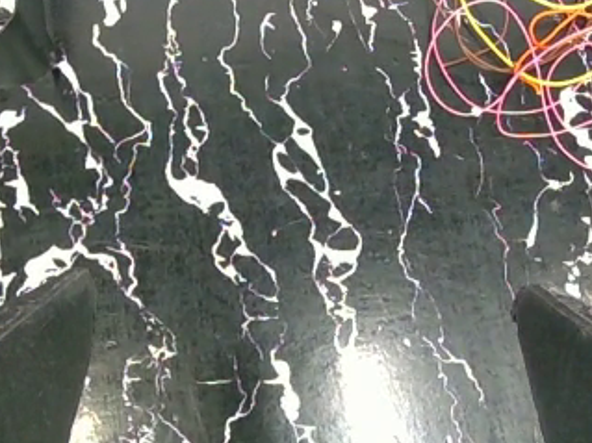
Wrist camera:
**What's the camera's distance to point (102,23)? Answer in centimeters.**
38.6 centimeters

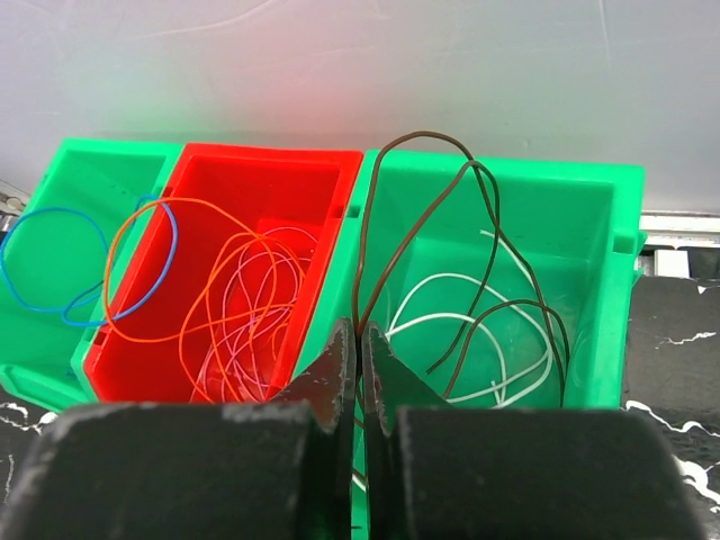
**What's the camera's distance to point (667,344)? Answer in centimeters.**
21.5 centimeters

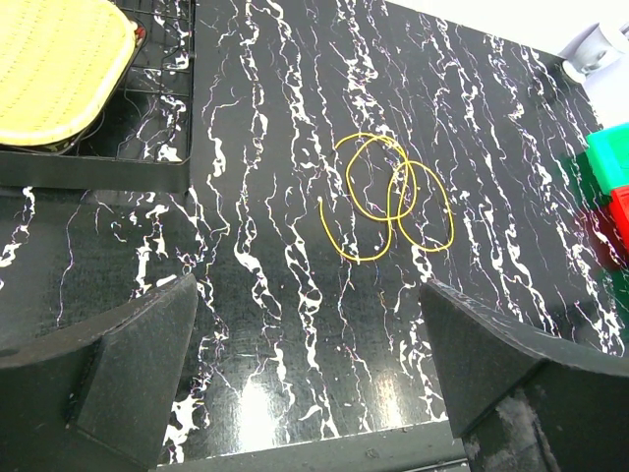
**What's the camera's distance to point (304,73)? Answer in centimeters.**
54.3 centimeters

